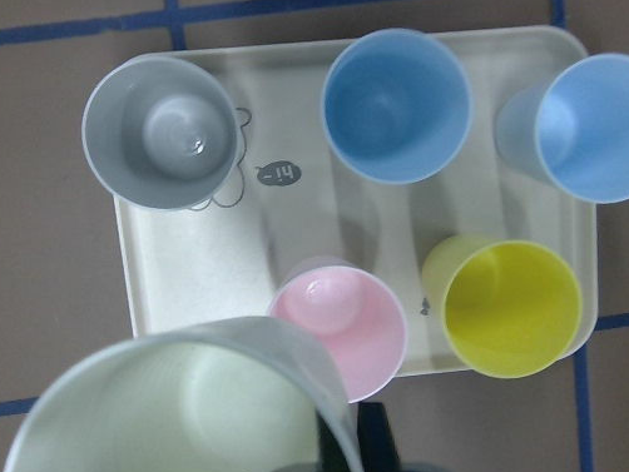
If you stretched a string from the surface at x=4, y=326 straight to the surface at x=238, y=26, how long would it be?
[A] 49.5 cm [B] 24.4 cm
B
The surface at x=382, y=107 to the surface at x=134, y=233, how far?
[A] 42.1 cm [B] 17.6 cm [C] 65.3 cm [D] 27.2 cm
B
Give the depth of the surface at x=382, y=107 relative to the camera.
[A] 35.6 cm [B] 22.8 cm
A
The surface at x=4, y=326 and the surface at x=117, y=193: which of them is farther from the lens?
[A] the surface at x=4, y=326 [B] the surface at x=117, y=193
A
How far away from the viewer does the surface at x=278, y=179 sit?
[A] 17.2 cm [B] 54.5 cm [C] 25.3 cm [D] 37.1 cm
D
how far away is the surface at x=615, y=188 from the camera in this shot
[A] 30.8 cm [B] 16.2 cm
A
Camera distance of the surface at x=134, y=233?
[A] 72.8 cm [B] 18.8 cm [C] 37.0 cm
C
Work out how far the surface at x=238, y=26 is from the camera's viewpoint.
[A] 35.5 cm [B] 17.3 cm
A
